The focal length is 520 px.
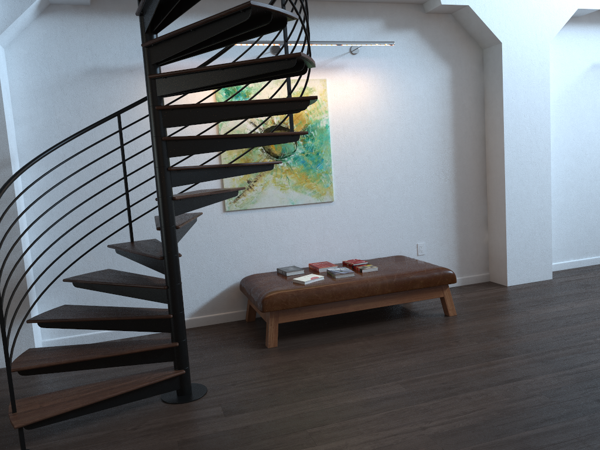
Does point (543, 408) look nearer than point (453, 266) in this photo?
Yes

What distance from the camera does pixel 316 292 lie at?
4264 millimetres

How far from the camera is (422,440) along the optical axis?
2.66 meters

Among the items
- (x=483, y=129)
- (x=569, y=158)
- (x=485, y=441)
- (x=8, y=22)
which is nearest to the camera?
(x=485, y=441)

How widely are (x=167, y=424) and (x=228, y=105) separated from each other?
1929 millimetres

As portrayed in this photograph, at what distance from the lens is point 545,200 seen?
222 inches

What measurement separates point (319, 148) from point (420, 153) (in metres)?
1.14

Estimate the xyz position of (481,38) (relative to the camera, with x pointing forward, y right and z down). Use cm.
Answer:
(545, 191, -195)

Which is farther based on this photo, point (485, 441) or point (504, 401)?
point (504, 401)

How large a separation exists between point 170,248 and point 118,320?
61 cm

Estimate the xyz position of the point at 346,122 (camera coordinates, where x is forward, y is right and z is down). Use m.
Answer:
(5.18, 0.46, -1.03)

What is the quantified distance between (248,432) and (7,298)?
2.45 meters

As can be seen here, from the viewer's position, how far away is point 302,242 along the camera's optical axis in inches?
203

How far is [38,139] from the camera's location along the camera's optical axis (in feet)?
14.3

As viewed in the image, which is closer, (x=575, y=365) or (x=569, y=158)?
(x=575, y=365)

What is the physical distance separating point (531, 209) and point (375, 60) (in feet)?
7.59

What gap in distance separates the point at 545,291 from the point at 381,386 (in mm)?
2798

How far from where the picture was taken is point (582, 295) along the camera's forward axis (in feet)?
16.6

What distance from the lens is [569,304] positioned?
4782 millimetres

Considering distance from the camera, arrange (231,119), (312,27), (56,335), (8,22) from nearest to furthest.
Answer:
(231,119) → (8,22) → (56,335) → (312,27)

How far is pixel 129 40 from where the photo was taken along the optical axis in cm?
450

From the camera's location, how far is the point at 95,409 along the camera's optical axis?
3041 millimetres

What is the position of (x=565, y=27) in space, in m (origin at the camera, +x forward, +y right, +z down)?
(5.89, 3.00, -2.24)
